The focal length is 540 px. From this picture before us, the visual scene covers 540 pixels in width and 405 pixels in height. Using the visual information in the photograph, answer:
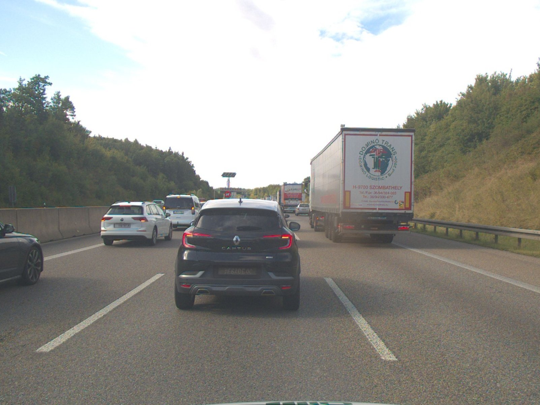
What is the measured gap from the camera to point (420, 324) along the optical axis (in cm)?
700

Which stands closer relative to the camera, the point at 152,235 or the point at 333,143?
the point at 152,235

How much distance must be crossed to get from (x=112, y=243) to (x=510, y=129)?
1456 inches

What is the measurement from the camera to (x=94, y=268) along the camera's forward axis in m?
12.8

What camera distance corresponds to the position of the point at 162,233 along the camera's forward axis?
65.6 ft

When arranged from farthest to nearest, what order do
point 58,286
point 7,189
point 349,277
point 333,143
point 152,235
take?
1. point 7,189
2. point 333,143
3. point 152,235
4. point 349,277
5. point 58,286

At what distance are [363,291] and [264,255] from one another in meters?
3.01

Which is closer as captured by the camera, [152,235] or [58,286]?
[58,286]

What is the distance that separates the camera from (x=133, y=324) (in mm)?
6921

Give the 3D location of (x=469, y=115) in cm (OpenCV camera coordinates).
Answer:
(2090, -863, 5657)

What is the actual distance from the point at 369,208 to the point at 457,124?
1707 inches

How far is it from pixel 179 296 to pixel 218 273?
74 centimetres

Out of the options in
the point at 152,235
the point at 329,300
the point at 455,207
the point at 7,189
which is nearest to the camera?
the point at 329,300

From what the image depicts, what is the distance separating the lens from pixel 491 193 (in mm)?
32686

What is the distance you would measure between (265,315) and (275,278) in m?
0.48

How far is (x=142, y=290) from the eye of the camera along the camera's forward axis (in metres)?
9.62

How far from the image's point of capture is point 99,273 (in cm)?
1170

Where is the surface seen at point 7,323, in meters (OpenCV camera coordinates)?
(-3.30, 1.45, 6.93)

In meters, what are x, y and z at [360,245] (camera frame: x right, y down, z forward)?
(3.27, 1.49, 19.58)

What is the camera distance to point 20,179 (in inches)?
2659

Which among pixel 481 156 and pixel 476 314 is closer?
pixel 476 314

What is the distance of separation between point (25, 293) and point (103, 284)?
4.82ft

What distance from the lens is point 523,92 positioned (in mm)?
52800
